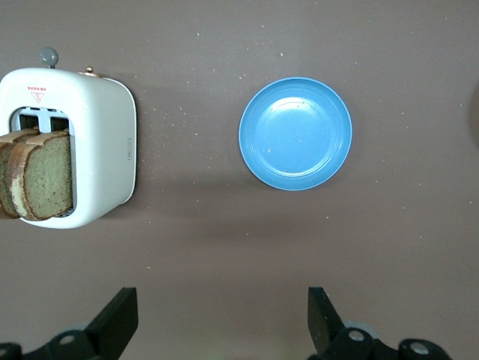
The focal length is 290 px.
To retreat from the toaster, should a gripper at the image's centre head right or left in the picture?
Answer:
right
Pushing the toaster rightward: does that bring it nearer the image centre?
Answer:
yes
